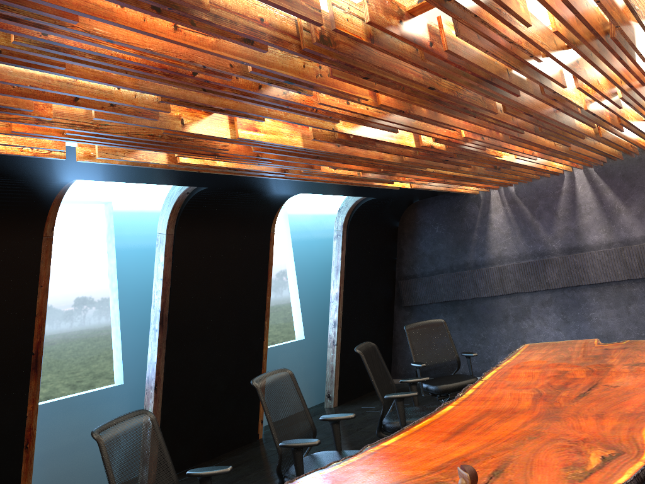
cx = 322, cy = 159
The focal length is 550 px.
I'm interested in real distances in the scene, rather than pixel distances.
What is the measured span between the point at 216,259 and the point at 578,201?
5.29 m

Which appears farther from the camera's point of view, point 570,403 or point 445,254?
point 445,254

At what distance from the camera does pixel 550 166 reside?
24.1 ft

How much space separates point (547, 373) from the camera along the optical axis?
15.3 ft

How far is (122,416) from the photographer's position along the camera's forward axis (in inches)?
130

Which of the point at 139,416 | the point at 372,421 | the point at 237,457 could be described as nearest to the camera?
the point at 139,416

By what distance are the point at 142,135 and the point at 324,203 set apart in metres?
7.07

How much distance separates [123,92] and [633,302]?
7.41 m

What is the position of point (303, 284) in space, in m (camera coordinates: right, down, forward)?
(-0.32, 2.16, 9.50)

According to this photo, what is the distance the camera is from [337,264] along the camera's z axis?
8777 mm

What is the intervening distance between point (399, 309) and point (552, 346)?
4.09 metres

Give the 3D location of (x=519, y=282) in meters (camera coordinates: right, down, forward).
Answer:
(3.05, 1.90, 8.56)

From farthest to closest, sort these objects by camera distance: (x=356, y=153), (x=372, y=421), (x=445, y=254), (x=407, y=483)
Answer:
(x=445, y=254) > (x=372, y=421) > (x=356, y=153) > (x=407, y=483)

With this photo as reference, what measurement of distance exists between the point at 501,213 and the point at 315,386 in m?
4.14

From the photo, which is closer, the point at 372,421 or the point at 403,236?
the point at 372,421

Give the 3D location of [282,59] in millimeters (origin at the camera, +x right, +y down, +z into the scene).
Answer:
(-215, -534, 2963)

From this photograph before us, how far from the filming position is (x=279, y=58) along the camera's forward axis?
2.94 meters

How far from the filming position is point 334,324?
871 cm

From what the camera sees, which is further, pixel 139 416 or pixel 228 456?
pixel 228 456

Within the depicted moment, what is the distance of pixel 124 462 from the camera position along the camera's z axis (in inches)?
121

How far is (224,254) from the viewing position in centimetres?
685

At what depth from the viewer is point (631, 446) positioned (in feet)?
8.79

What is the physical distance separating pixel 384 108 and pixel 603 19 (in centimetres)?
144
